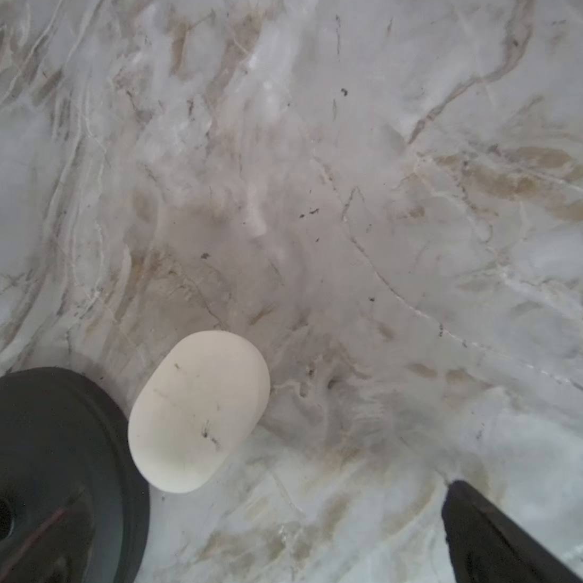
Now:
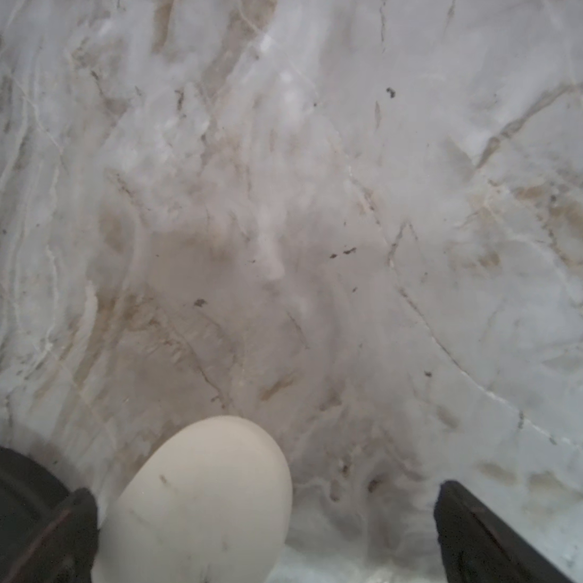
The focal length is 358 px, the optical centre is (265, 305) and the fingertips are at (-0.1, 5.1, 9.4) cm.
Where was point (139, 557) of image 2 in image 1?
[159, 417]
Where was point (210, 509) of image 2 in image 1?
[207, 385]
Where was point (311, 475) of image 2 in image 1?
[286, 378]
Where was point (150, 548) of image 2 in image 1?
[166, 410]
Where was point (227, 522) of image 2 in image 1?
[220, 391]
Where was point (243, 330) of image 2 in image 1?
[236, 275]
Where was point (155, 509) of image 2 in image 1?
[170, 386]
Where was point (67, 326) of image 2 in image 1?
[110, 278]
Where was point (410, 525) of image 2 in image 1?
[358, 412]
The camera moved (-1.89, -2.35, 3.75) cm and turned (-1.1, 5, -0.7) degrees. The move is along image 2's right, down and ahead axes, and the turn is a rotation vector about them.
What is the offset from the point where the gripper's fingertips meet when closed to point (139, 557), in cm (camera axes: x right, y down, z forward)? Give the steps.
In image 1: (159, 417)
Lens distortion: small
Corrected for the turn = (159, 417) rotated by (1.1, -5, 0.7) degrees = (123, 411)
Shift in y = 411 − 557 = -146 px
Pixels from centre = 411 − 305 = 106 px
Depth = (focal length × move down − pixels from centre × move ahead) / shift = (358 × (-2.35) − 106 × 3.75) / (-146) = (-841.3 − 397.5) / (-146) = -1238.8 / (-146) = 8.5 cm
Right of the camera ≈ -3.0 cm
Down from the camera ≈ 5.6 cm
Offset = (right, down, depth) − fingertips = (-3.0, 5.6, 8.5) − (-0.1, 5.1, 9.4) = (-2.9, 0.5, -0.9) cm
Between the fingers? maybe
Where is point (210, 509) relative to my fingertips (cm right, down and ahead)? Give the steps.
In image 1: (207, 385)
Lens distortion: small
Corrected for the turn = (207, 385) rotated by (1.1, -5, 0.7) degrees = (174, 378)
Shift in y = 378 − 509 = -131 px
Pixels from centre = 378 − 305 = 73 px
Depth = (focal length × move down − pixels from centre × move ahead) / shift = (358 × (-2.35) − 73 × 3.75) / (-131) = (-841.3 − 273.75) / (-131) = -1115.05 / (-131) = 8.5 cm
Right of the camera ≈ -1.3 cm
Down from the camera ≈ 4.5 cm
Offset = (right, down, depth) − fingertips = (-1.3, 4.5, 8.5) − (-0.1, 5.1, 9.4) = (-1.2, -0.6, -0.9) cm
Between the fingers? yes
